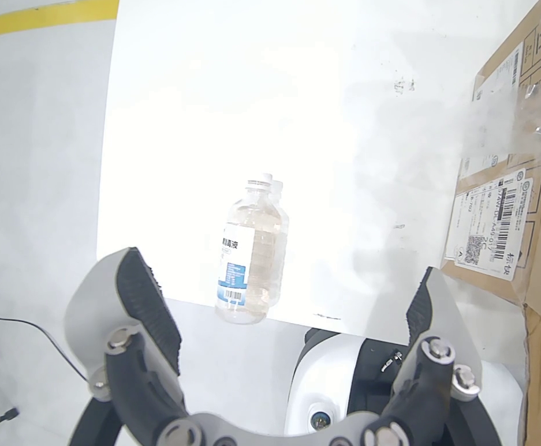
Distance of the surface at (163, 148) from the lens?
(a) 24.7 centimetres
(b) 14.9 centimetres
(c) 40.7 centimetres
c
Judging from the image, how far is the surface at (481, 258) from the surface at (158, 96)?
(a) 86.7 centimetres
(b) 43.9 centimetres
b
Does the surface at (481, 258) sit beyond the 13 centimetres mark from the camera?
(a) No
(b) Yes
b
